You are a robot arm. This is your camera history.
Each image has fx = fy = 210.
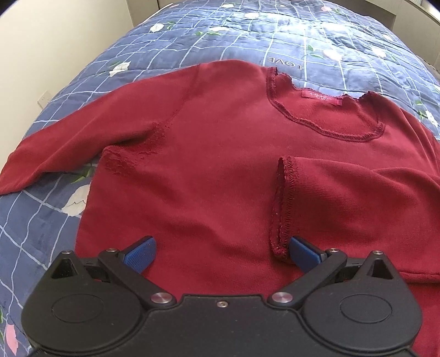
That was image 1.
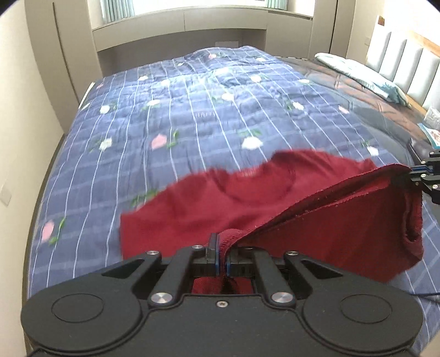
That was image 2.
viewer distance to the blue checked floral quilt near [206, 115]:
58.8 centimetres.
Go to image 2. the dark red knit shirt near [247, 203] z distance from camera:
36.9 centimetres.
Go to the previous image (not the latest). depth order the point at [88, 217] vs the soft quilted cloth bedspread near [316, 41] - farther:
The soft quilted cloth bedspread near [316, 41].
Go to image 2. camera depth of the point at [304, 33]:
140.5 centimetres.
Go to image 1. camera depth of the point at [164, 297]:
6.1 centimetres.
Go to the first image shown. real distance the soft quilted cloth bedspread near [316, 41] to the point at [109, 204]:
50.7 centimetres.
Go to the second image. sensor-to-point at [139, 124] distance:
56.0 centimetres.
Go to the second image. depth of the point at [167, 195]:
38.1 centimetres.
